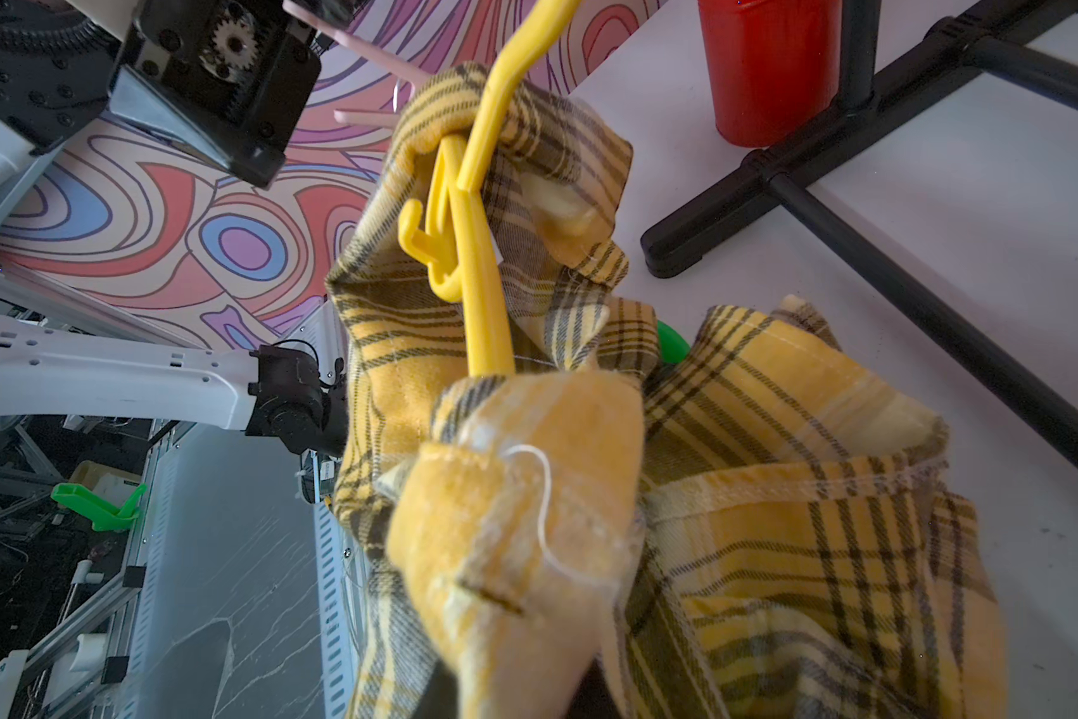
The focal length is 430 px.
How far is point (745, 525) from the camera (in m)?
0.159
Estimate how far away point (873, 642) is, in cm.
14.2
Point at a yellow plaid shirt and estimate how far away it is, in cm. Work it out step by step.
Position in the image: (754, 511)
Opposite edges: (348, 391), (895, 390)
Span in the image = sqrt((895 - 348)**2 + (391 - 390)**2) = 547 px
True span ~ 19.5 cm
Depth = focal length * true span / span in the image = 430 * 19.5 / 547 = 15.3 cm
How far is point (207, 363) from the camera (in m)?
0.403
